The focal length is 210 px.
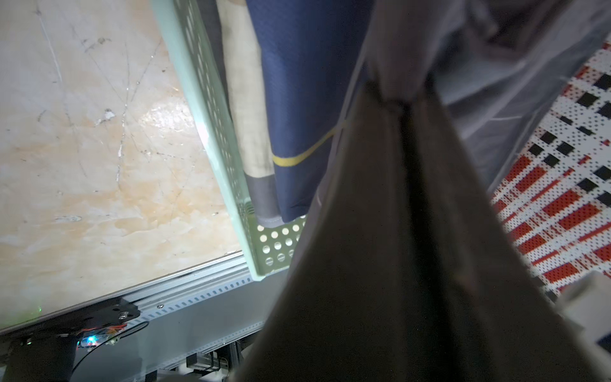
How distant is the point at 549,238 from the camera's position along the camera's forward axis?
1.304 ft

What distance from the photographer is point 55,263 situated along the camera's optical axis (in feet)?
0.715

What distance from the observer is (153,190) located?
0.662 feet

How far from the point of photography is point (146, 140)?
170 millimetres

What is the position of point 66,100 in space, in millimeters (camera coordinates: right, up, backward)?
(-160, 56, -144)

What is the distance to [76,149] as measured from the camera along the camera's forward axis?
0.153 metres

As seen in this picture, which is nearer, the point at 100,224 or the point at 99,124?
the point at 99,124

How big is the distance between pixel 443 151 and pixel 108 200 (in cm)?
25.4

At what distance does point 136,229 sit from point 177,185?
0.068 metres

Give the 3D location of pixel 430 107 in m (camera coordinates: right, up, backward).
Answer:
(0.044, 0.026, -0.074)

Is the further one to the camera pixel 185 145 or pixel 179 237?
pixel 179 237

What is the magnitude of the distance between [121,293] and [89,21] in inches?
11.15

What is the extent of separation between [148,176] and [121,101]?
6.0 cm

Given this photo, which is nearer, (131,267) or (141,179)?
(141,179)

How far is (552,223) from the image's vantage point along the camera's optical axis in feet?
1.286

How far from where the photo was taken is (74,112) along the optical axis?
0.480 ft

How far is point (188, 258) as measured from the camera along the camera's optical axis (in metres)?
0.276
